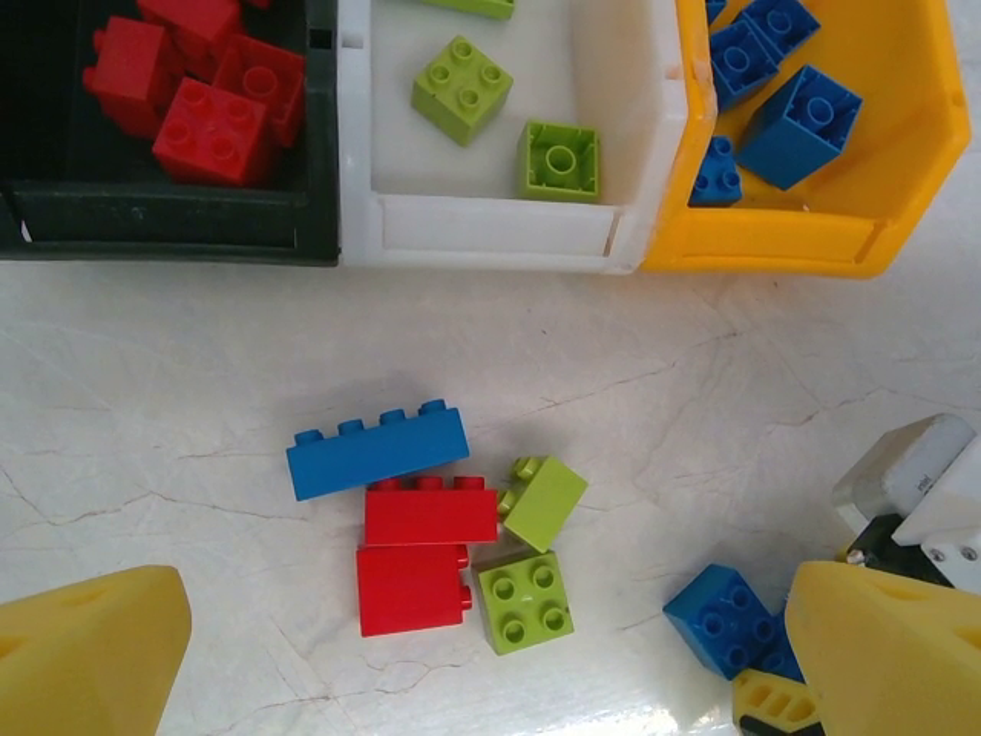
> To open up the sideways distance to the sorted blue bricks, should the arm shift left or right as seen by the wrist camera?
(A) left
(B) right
(A)
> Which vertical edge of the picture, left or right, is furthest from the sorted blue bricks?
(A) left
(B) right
(A)
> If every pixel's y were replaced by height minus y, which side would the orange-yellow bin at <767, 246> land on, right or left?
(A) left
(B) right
(B)
